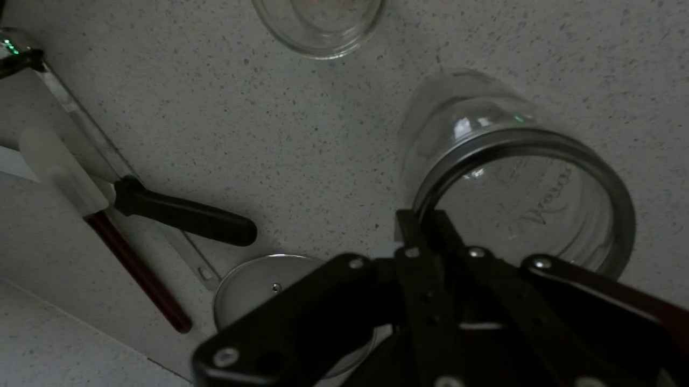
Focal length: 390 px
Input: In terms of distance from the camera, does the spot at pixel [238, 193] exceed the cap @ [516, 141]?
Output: Yep
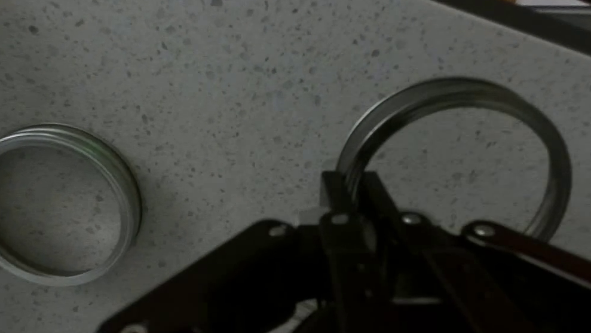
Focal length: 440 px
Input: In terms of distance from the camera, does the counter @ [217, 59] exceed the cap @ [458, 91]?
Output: Yep
